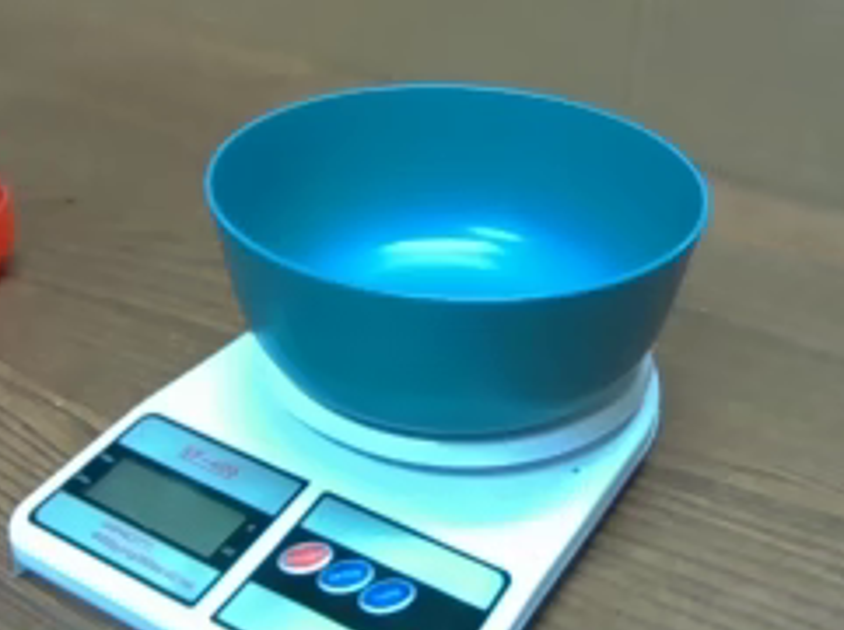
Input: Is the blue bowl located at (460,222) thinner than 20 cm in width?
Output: Yep.
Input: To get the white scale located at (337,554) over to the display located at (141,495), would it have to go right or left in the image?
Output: Left.
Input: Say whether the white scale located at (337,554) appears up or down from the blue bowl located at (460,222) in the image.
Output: Down.
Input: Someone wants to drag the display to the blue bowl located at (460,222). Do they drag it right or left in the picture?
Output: Right.
